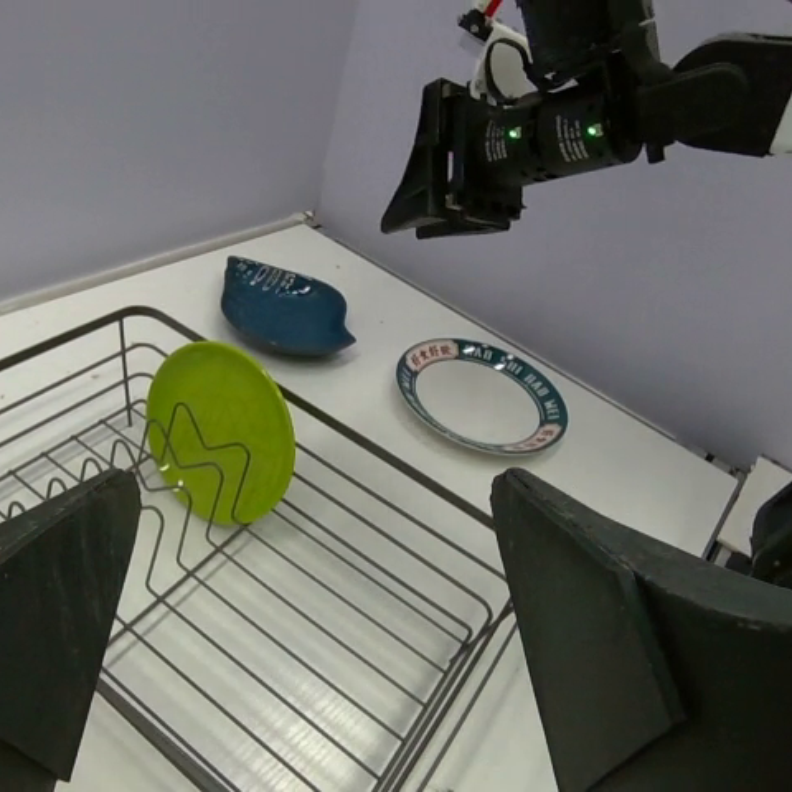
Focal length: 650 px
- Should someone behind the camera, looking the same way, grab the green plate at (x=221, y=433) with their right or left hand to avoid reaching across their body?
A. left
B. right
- A
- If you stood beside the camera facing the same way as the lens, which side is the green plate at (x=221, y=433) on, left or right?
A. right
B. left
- B
